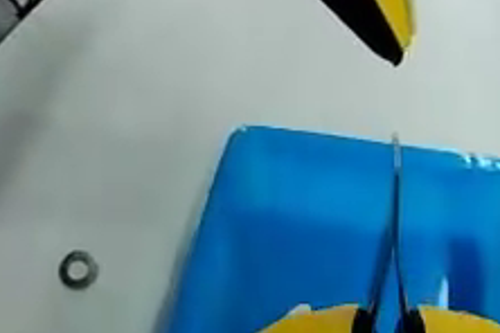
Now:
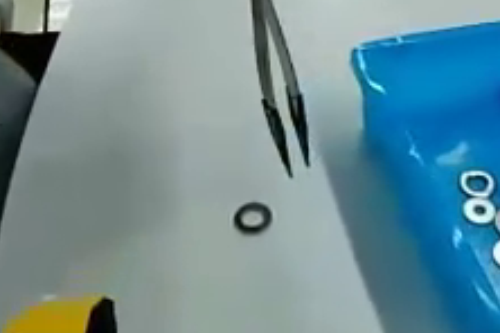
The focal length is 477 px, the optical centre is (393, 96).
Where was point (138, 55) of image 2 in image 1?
[110, 29]
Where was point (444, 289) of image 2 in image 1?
out of view
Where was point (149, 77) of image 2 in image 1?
[102, 60]
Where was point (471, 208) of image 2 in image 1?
out of view
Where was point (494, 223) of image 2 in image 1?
out of view
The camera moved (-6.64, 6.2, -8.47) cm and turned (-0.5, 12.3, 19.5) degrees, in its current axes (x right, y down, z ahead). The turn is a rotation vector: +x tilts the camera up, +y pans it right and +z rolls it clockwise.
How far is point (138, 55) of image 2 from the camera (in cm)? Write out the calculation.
Same point in image 1: (110, 29)
Lens distortion: too large to triangulate
Depth by eye ≈ 32.8 cm
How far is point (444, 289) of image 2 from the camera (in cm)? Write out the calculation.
Same point in image 1: out of view, so can't triangulate
Depth by eye ≈ 19.0 cm
